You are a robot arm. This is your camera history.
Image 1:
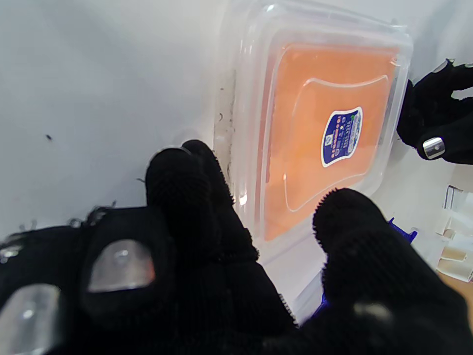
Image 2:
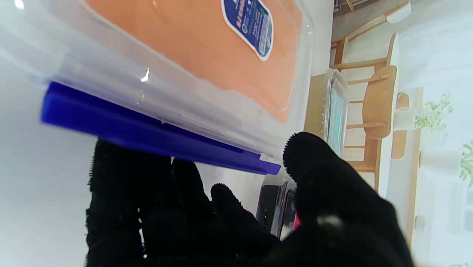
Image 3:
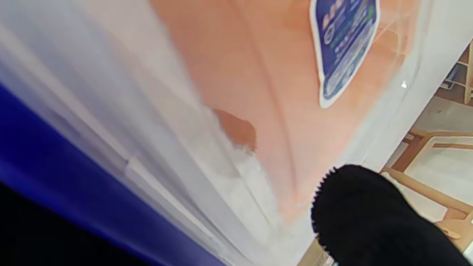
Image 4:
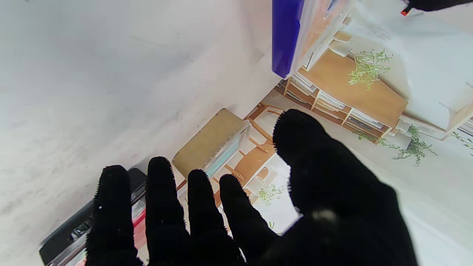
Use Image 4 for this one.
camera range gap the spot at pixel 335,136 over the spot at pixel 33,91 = 55.3 cm
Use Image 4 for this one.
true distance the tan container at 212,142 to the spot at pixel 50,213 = 22.5 cm
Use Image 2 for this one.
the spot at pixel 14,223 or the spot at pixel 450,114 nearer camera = the spot at pixel 14,223
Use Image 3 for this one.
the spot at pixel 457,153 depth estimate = 63.5 cm
